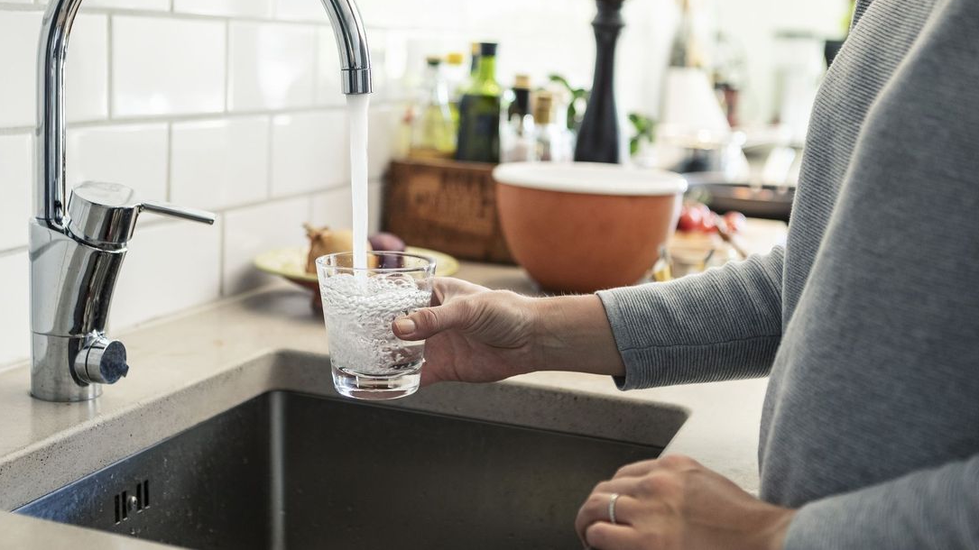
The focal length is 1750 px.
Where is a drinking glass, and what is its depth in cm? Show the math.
Pixel: (372, 321)
Opposite edges: (374, 252), (374, 398)
Size in the image = 398 - 252 = 146 px
Real size: about 11.0 cm
Distance from the camera = focal length * real size / size in the image = 1750 * 11.0 / 146 = 131.8 cm
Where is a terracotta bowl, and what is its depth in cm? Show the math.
Pixel: (585, 221)
Opposite edges: (500, 218), (673, 223)
Size in the image = sqrt((673 - 500)^2 + (223 - 218)^2) = 173 px
Real size: about 18.0 cm
Distance from the camera = focal length * real size / size in the image = 1750 * 18.0 / 173 = 182.1 cm
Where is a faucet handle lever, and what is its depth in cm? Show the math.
Pixel: (115, 213)
Opposite edges: (67, 210), (214, 214)
Size in the image = sqrt((214 - 67)^2 + (214 - 210)^2) = 147 px
Real size: about 11.4 cm
Distance from the camera = focal length * real size / size in the image = 1750 * 11.4 / 147 = 135.7 cm
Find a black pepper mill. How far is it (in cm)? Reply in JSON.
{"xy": [603, 89], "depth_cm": 209.9}
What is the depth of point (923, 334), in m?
1.071
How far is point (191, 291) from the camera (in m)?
1.690
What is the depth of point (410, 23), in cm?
205.0
